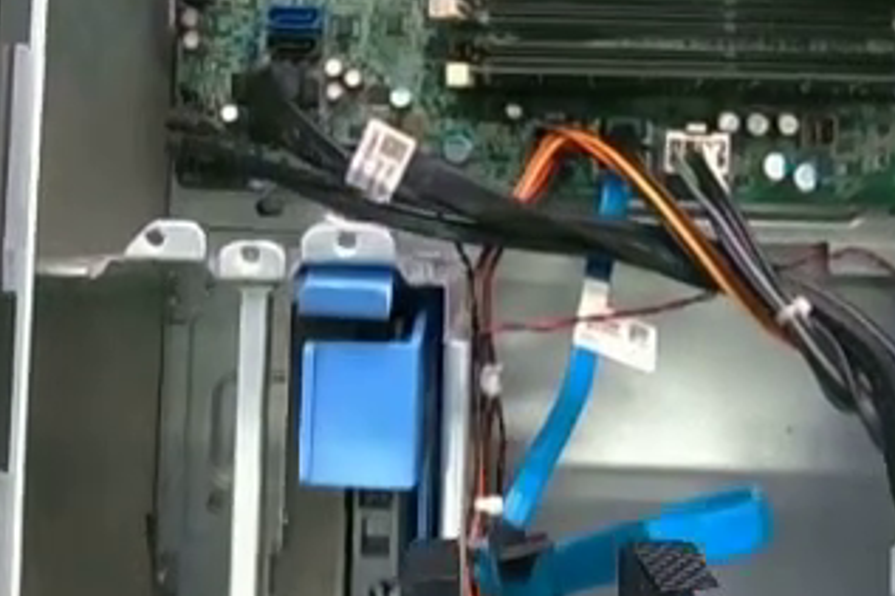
Input: How wide should I open the fingers to get around the blue bracket seen at (x=362, y=379)? Round it. Spell it out.
Output: two centimetres
Input: How long would the blue bracket seen at (x=362, y=379) be if I held it up to a ruler? Round it. Spell it out.
Output: four centimetres
